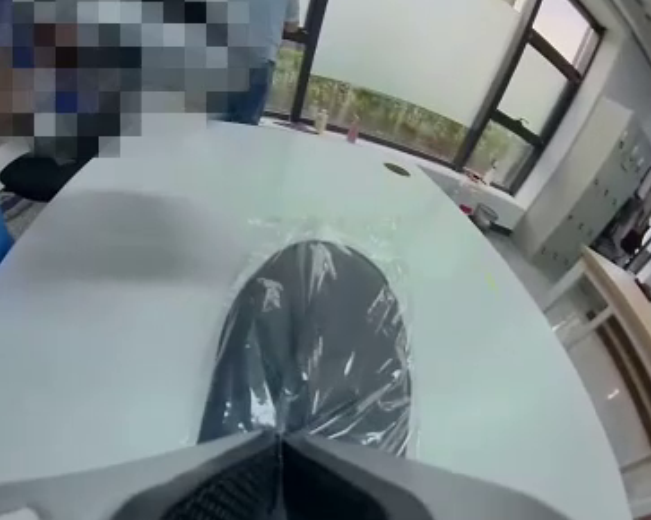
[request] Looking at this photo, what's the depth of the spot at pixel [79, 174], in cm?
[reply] 24.5 centimeters
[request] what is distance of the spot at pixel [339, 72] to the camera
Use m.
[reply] 1.980 meters
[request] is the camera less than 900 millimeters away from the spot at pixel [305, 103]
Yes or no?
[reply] no
